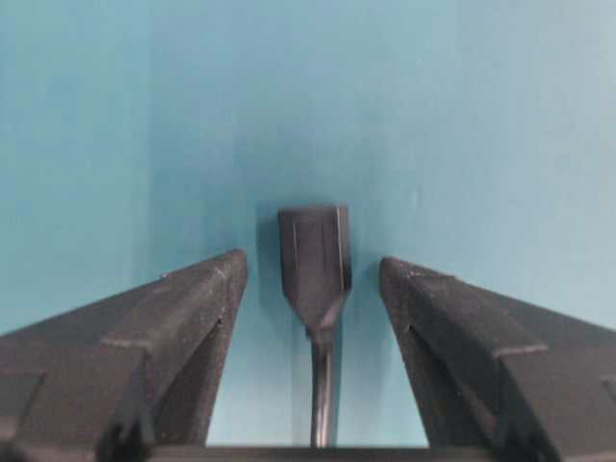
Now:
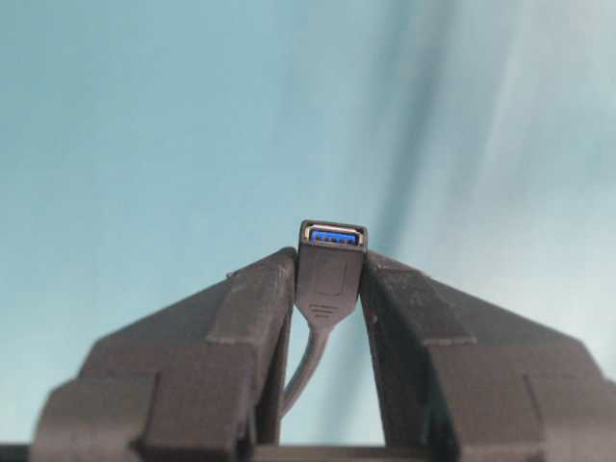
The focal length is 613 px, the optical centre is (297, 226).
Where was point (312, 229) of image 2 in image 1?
moved
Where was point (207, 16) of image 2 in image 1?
out of view
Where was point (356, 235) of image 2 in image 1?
moved
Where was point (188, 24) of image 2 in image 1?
out of view
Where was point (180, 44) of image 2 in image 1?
out of view
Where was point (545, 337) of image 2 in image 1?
on the gripper
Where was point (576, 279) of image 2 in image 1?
out of view
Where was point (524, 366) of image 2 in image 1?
on the gripper
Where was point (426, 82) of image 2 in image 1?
out of view
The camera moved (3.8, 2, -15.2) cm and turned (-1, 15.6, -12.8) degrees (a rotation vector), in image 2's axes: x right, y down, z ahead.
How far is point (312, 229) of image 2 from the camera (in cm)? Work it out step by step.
Same point in image 1: it moved, so can't triangulate
Depth ≈ 15.6 cm
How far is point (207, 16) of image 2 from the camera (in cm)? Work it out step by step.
Same point in image 1: out of view, so can't triangulate
Depth ≈ 32.8 cm
